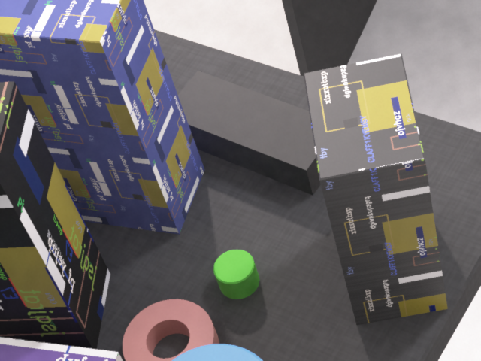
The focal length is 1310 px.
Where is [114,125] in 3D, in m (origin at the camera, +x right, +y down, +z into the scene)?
(-0.088, -0.038, 0.915)

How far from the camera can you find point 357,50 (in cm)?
201.0

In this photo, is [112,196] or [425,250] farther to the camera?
[112,196]

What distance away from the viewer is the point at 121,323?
96.7cm

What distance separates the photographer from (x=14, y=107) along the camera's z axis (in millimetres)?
828

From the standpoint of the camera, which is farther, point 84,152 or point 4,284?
point 84,152

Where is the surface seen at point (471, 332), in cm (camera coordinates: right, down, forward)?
(29.4, 19.4, 166.5)

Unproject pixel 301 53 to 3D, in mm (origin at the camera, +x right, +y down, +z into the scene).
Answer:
(85, -176, 1820)

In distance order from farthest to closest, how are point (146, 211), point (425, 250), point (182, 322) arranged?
point (146, 211), point (182, 322), point (425, 250)

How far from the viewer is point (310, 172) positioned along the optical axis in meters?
0.987

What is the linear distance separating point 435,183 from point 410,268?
5.12 inches

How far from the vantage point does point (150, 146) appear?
937mm

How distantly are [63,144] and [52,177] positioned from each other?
0.233ft

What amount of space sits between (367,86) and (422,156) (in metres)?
0.069

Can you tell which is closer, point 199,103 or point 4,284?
point 4,284

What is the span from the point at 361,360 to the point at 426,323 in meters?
0.053

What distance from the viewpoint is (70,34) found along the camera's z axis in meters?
0.854

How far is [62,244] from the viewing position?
899 mm

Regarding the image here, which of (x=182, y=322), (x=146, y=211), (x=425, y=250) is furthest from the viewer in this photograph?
(x=146, y=211)

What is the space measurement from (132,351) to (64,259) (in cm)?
8.4

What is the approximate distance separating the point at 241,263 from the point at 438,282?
147 mm

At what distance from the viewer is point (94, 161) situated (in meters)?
0.959

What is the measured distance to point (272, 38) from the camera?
2.063 meters
